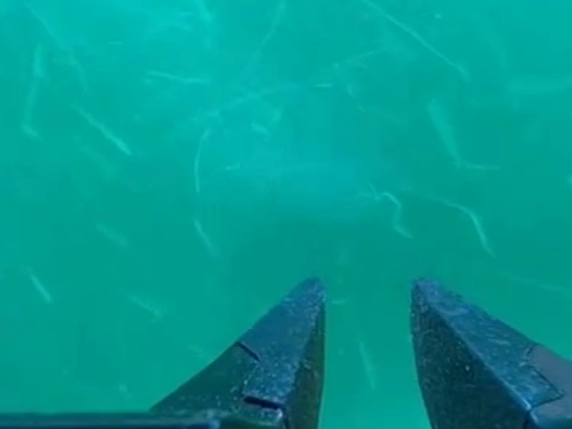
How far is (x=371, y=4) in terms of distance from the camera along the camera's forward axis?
14.3 centimetres

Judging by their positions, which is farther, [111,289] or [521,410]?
[111,289]

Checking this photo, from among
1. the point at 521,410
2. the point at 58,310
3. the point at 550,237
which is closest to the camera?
the point at 521,410

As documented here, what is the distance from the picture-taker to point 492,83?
135 mm

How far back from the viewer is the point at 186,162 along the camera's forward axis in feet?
0.528

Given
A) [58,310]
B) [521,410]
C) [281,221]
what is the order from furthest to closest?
1. [58,310]
2. [281,221]
3. [521,410]

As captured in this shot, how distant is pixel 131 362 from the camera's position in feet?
0.554

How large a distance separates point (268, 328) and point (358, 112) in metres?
0.083

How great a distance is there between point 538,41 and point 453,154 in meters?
0.036

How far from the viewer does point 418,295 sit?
3.82 inches

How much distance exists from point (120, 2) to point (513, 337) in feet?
0.490

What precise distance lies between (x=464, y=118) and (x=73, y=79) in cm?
12.1

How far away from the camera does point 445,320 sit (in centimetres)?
8.1

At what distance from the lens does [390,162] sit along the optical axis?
14.3 cm

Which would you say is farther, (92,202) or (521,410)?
(92,202)

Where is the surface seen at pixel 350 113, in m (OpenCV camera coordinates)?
(0.018, -0.028, 0.146)

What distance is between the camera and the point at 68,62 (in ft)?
0.561

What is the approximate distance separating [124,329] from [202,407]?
119mm

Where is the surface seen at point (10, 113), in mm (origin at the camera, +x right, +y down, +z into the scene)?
(-90, -33, 178)

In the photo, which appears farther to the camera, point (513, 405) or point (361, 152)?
point (361, 152)

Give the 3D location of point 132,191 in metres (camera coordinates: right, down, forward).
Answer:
(-0.047, -0.007, 0.166)

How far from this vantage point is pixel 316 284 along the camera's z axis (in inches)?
4.02

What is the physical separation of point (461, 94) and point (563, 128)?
0.091ft
